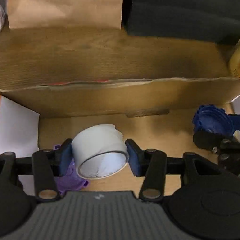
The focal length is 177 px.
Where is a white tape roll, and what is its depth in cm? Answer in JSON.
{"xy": [99, 147], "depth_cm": 12.2}
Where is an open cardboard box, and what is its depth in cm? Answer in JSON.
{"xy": [125, 92], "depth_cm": 17.7}
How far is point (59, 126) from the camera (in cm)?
20.6
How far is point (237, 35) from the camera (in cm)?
26.7
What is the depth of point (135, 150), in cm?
11.9
